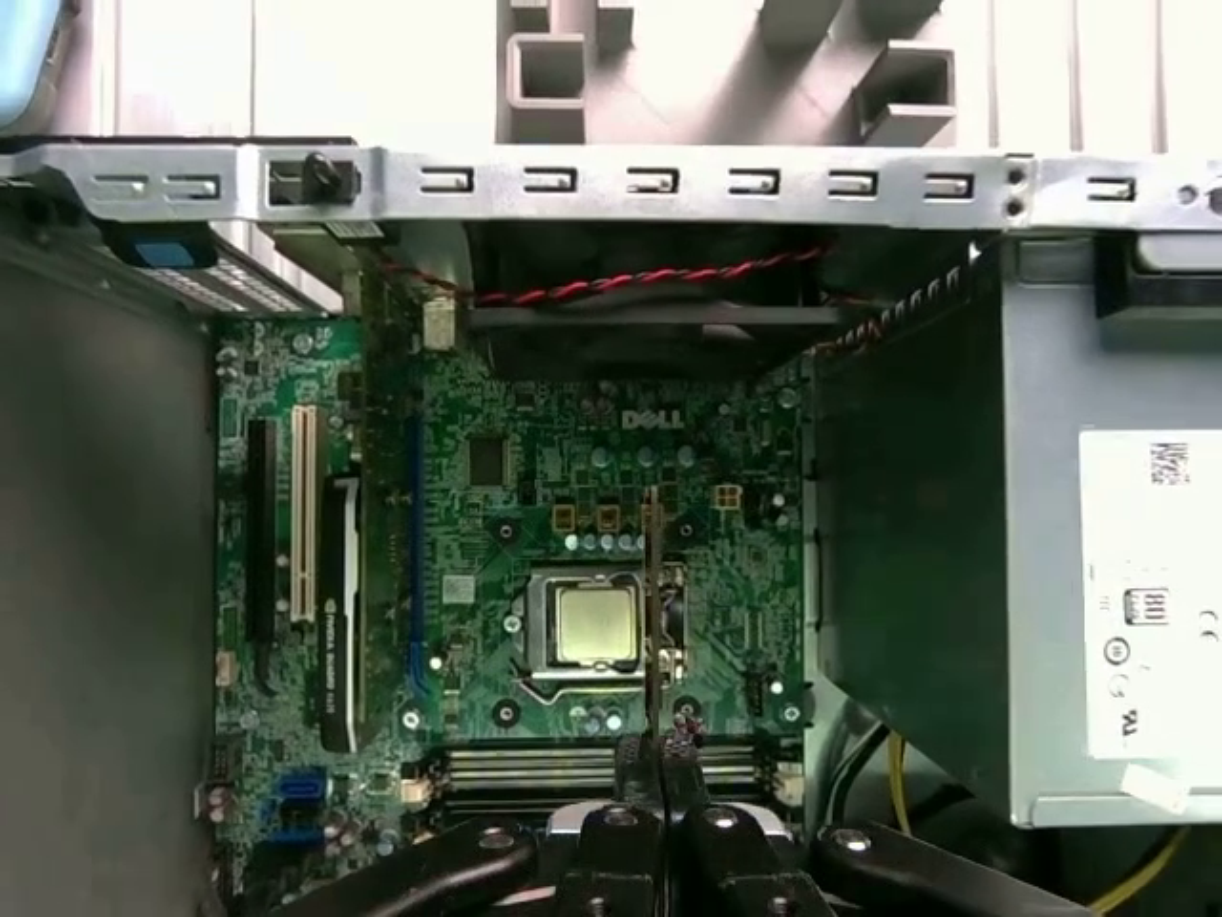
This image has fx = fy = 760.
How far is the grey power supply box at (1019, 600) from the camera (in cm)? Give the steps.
True span ≈ 13.8 cm
Endpoints: (1019, 241), (1019, 824)
Apparent span = 824 - 241 = 583 px
Distance = focal length * true span / apparent span = 760 * 13.8 / 583 = 18.0 cm
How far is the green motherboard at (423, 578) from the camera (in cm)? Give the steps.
True span ≈ 24.3 cm
Endpoints: (218, 578), (802, 578)
Apparent span = 802 - 218 = 584 px
Distance = focal length * true span / apparent span = 760 * 24.3 / 584 = 31.6 cm
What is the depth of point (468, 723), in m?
0.313
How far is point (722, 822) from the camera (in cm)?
11.6
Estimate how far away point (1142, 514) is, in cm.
18.0
